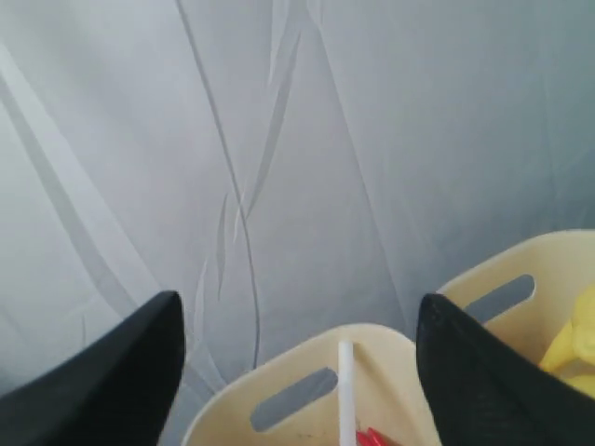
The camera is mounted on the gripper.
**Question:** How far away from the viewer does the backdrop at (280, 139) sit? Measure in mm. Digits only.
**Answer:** 469

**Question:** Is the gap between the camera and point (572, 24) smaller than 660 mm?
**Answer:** yes

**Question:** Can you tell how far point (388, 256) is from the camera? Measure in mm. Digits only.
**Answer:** 578

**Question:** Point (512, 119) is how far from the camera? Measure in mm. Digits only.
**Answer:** 558

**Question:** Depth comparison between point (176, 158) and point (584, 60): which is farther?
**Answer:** point (584, 60)

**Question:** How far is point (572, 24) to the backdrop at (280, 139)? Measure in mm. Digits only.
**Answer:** 370

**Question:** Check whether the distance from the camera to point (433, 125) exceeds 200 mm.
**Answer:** yes

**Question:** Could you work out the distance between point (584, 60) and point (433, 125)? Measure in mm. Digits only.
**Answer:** 211

